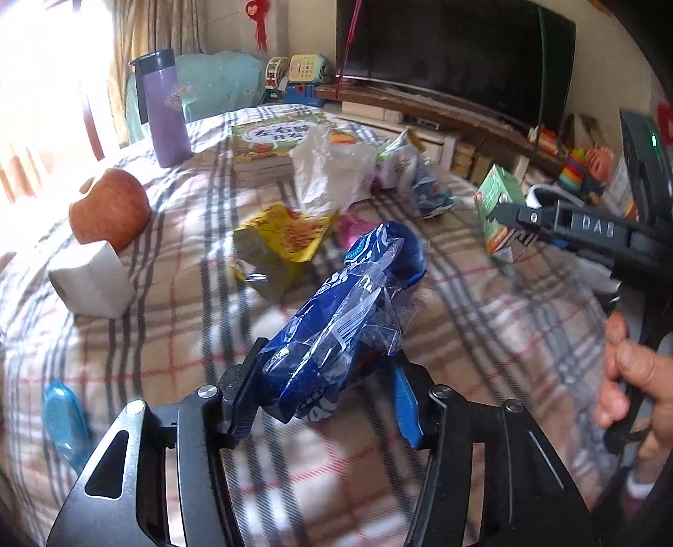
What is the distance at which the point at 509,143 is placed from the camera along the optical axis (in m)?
0.770

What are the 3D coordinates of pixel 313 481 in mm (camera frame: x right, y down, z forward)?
(-5, 95, 94)

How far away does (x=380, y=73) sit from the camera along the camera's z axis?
3.457 feet

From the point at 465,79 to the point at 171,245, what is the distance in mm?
1349

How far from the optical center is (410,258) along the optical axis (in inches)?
4.37

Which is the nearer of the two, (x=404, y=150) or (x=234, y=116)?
(x=404, y=150)

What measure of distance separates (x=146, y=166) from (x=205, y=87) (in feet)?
4.428

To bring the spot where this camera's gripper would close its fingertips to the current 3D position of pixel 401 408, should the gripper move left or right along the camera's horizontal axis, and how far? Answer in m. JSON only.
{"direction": "right", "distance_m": 0.027}

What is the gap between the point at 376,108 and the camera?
1058 millimetres

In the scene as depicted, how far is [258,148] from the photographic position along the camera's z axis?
0.915ft

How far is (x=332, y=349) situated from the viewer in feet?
0.306

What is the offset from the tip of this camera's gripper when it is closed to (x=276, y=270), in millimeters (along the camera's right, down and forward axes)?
(-29, -39, 27)

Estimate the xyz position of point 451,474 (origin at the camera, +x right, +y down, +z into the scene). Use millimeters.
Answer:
(30, 46, 42)

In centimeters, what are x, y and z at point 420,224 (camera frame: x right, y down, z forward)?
(8.8, -4.8, 22.2)

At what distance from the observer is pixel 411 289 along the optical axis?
110 mm

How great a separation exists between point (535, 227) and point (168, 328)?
0.254 meters

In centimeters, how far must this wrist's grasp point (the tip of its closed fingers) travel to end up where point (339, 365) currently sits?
3.8

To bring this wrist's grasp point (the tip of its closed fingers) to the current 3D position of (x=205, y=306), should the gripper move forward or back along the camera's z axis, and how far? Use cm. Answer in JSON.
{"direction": "forward", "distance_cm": 2.9}

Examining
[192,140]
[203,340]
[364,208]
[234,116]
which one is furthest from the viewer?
[234,116]

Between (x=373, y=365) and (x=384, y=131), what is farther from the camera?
(x=384, y=131)

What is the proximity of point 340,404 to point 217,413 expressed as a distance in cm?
7.0

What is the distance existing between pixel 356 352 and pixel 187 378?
0.101m

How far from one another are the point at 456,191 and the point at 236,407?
11.75 inches

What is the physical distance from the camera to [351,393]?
124 millimetres

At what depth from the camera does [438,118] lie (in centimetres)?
89.8

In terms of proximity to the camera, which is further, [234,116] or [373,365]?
[234,116]

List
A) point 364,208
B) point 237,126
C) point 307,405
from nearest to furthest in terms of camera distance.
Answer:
1. point 307,405
2. point 364,208
3. point 237,126
